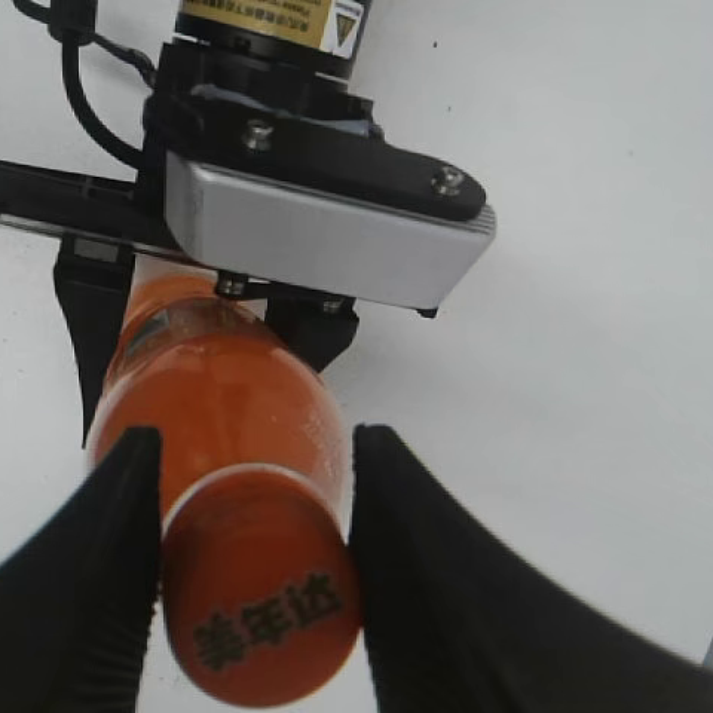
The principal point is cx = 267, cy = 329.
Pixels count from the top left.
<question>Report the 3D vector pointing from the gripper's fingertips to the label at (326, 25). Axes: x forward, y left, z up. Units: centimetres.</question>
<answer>6.8, -1.6, 10.4</answer>
